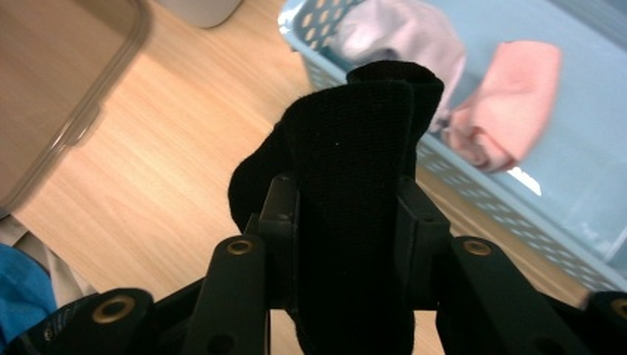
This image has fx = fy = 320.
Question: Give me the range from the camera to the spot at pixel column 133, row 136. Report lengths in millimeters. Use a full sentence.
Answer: Seen from the camera, the spot at pixel column 133, row 136 lies at a depth of 273 mm.

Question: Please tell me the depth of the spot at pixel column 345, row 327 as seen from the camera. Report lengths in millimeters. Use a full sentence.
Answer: In this image, the depth of the spot at pixel column 345, row 327 is roughly 92 mm.

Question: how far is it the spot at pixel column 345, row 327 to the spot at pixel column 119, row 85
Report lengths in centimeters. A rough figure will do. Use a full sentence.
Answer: The estimated distance from the spot at pixel column 119, row 85 to the spot at pixel column 345, row 327 is 28 cm.

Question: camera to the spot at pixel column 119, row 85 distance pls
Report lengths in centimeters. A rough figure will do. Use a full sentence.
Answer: Measured from the camera, the spot at pixel column 119, row 85 is 28 cm away.

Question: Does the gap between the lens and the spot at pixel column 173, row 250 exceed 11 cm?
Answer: Yes.

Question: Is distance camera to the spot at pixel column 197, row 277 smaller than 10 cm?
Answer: No.

